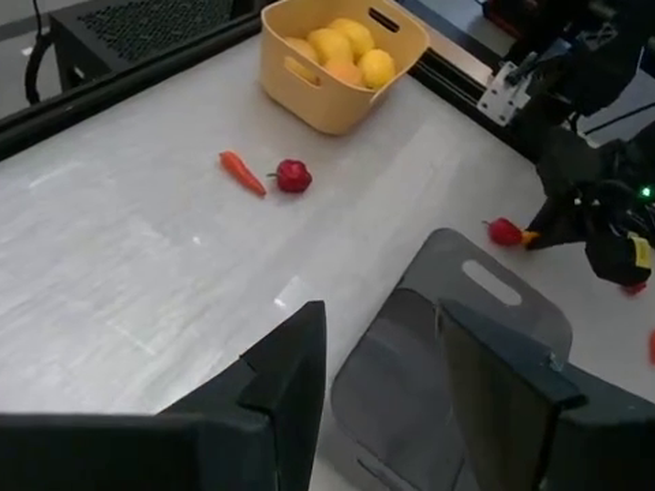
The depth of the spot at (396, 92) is 0.60 m.
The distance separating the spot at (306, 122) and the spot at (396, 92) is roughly 0.18 m.
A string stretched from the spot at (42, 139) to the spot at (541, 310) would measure 0.44 m.
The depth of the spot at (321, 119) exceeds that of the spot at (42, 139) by 0.10 m.
